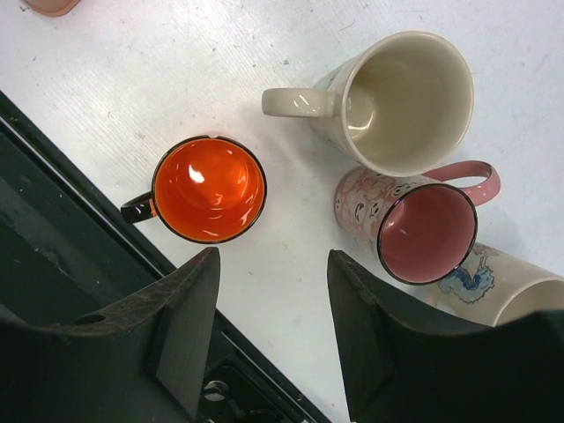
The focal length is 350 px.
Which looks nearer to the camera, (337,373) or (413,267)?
(413,267)

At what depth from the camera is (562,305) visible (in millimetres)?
302

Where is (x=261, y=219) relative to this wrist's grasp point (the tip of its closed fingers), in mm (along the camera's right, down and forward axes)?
(-17, -9, 223)

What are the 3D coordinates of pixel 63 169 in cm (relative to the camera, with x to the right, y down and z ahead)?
(-20.8, -3.9, 33.0)

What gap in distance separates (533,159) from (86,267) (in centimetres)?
51.4

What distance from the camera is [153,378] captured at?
0.225ft

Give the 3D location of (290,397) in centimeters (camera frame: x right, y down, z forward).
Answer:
(1.3, 24.1, 44.4)

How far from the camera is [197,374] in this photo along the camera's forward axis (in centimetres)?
10.8

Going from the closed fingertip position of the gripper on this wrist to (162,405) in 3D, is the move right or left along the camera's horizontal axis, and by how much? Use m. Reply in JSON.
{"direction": "left", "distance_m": 0.023}

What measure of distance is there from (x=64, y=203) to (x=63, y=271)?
7.4 centimetres

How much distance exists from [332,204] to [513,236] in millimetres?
241

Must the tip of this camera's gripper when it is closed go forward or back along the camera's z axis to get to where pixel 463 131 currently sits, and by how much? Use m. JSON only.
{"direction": "forward", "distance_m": 0.083}

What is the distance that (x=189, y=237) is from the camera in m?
0.277

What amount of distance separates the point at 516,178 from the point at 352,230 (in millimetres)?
233

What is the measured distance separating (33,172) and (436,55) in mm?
357

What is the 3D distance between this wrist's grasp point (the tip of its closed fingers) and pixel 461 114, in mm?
173

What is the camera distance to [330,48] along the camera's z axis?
33.5cm

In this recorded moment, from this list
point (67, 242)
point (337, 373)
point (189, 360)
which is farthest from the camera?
point (337, 373)

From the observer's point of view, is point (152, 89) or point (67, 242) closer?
point (152, 89)

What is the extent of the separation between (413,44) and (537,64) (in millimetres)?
252

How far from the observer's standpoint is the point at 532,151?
39.9cm

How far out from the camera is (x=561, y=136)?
40.0cm

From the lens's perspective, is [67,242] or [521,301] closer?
[521,301]

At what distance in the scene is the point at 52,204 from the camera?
1.102 ft

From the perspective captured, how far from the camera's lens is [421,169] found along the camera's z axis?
234 mm

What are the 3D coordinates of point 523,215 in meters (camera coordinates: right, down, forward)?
(0.300, 0.006, 0.422)

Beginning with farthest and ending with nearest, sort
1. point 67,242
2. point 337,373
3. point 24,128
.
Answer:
point 337,373, point 67,242, point 24,128
